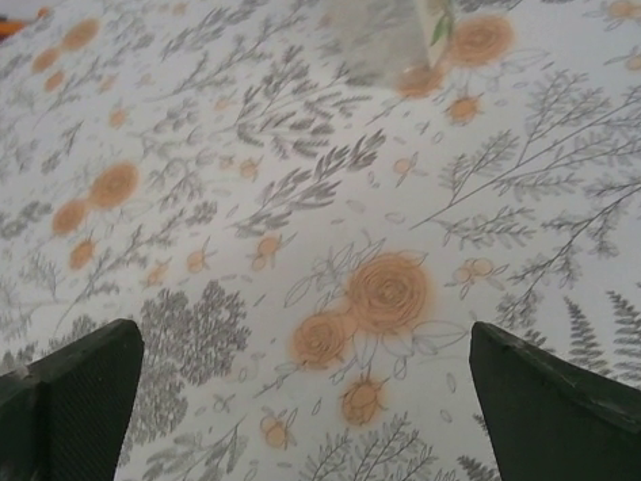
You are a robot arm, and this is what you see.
Input: Between the spot at pixel 324,134 and the spot at pixel 418,306, which is nearer the lens? Answer in a sentence.
Output: Comparing how far the spot at pixel 418,306 and the spot at pixel 324,134 are from the camera, the nearer is the spot at pixel 418,306.
Input: For this image, is the spot at pixel 75,373 less than 9 in away from the camera?
Output: yes
Input: Of the two, the spot at pixel 208,151 and the spot at pixel 160,438, which one is farther back? Answer in a sentence.
Output: Comparing the spot at pixel 208,151 with the spot at pixel 160,438, the object at greater depth is the spot at pixel 208,151.
Input: Please estimate how far the spot at pixel 149,270 lies from the spot at pixel 75,373. Answer in a sentence.
Output: The 3D distance between the spot at pixel 149,270 and the spot at pixel 75,373 comes to 9.1 in.
Input: Could you work out the distance between the spot at pixel 208,151 and the spot at pixel 611,98? Answer in a sentence.
Output: The distance separating the spot at pixel 208,151 and the spot at pixel 611,98 is roughly 9.6 in.
Input: I need to know which of the spot at pixel 149,270 and the spot at pixel 611,98 is farther from the camera. Answer in a sentence.
Output: Given the spot at pixel 149,270 and the spot at pixel 611,98, the farther one from the lens is the spot at pixel 149,270.
Input: Taking depth into account, what's the distance between the spot at pixel 324,134 and the spot at pixel 160,438? Reply in plain English.
Output: Straight-line distance, the spot at pixel 324,134 to the spot at pixel 160,438: 8.0 in.
